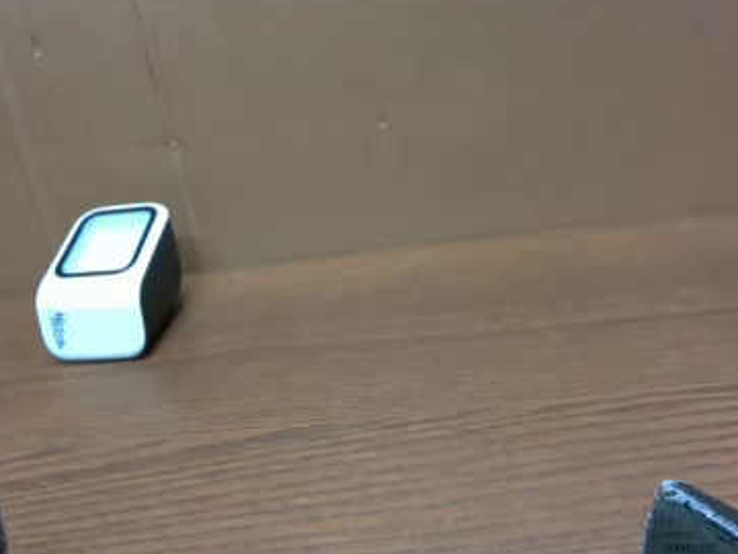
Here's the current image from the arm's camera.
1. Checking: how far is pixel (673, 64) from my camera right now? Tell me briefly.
Close to 57.4 cm.
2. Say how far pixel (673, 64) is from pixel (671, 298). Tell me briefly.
Roughly 21.4 cm.
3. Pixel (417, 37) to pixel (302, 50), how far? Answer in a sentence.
It's about 9.8 cm.
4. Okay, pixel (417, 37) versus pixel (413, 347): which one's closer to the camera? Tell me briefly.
Pixel (413, 347), I think.
